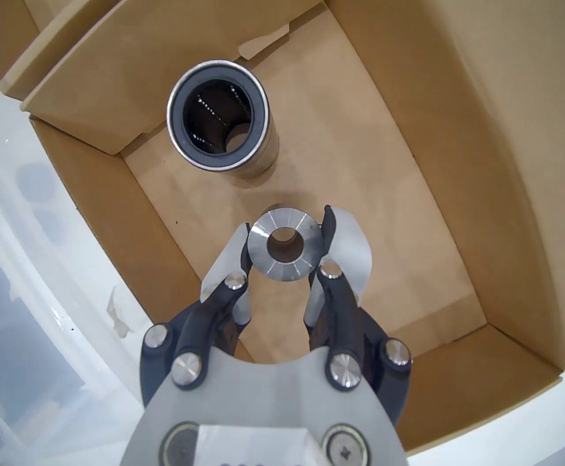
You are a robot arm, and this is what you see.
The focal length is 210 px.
Which is the closer of the two, the upright linear bearing @ column 219, row 121 or the surface at column 177, row 147?
the surface at column 177, row 147
Which is the closer of the two, the steel bushing @ column 282, row 252 or the surface at column 247, row 123?
the steel bushing @ column 282, row 252
Which is the closer of the two, the surface at column 77, row 220 or the surface at column 80, row 89?
the surface at column 80, row 89
Which is the closer of the two, the surface at column 112, row 447 or the surface at column 132, row 82?
the surface at column 132, row 82
